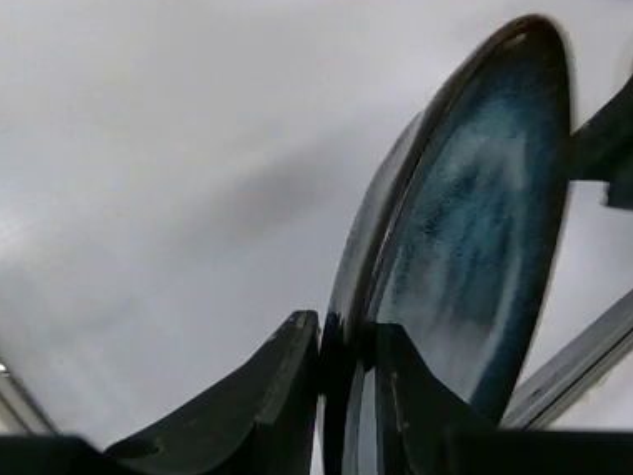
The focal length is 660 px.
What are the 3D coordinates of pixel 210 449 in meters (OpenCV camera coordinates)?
(-0.012, 0.024, 0.073)

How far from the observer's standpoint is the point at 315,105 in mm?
461

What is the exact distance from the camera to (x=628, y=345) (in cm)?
57.4

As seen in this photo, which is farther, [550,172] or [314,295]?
[314,295]

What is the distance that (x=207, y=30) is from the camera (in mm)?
433

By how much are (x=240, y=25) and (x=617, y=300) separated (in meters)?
0.405

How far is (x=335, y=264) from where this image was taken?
1.504 ft

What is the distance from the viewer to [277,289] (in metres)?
0.439

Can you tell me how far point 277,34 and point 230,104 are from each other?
62 millimetres

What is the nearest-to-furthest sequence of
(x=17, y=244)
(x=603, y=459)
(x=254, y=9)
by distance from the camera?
1. (x=603, y=459)
2. (x=17, y=244)
3. (x=254, y=9)

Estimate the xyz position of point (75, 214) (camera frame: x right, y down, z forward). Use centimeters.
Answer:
(-13.9, -1.3, 39.1)

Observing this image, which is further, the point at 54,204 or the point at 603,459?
the point at 54,204

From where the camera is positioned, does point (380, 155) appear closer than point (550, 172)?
No

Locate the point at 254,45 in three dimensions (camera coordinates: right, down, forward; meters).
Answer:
(-0.041, -0.128, 0.445)

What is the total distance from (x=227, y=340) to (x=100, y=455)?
39.2 cm

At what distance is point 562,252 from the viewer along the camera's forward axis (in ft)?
1.809

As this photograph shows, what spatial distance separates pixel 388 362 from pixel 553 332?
1.557 ft

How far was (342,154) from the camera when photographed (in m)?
0.467

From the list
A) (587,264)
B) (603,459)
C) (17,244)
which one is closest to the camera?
(603,459)

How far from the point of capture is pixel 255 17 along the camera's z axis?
447mm

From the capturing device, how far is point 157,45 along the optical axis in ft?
1.372

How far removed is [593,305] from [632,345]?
58 mm

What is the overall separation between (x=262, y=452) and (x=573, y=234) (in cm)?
53.8
